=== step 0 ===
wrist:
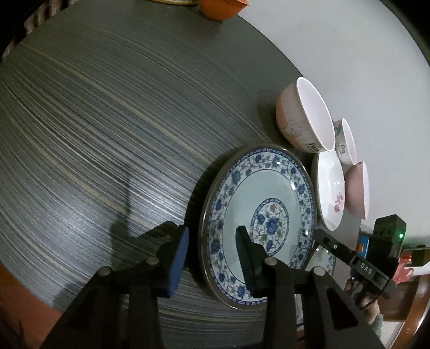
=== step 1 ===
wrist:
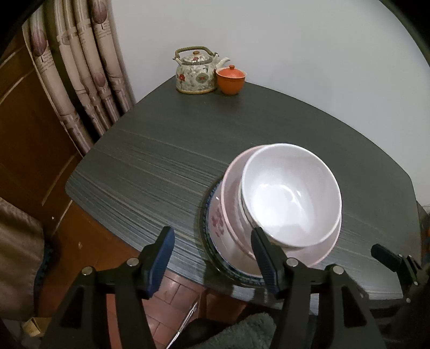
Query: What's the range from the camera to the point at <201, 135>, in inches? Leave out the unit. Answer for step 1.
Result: 13.3
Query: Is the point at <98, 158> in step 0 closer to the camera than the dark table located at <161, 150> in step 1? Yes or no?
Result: Yes.
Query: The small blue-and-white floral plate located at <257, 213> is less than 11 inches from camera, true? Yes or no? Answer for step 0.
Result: Yes.
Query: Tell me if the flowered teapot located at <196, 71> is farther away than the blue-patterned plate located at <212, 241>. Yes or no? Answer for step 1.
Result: Yes.
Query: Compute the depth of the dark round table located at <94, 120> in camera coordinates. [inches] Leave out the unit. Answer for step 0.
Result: 4.4
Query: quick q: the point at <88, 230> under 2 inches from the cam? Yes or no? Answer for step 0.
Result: No.
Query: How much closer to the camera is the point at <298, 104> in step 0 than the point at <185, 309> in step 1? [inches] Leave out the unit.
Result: 15.3
